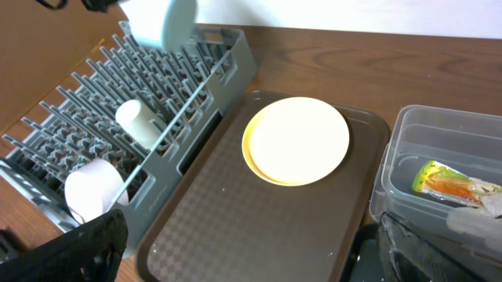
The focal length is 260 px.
Need to know: does aligning with the snack wrapper require a leftward move of the jaws? Reply YES or NO.
NO
What's the straight-line gap from fingertip to the brown tray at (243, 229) (inches)?
Measured from the fingertips, the brown tray is 13 inches away.
How far must the jaws travel forward to reach the level of the snack wrapper (inches)?
The approach depth from the fingertips to the snack wrapper is about 8 inches.
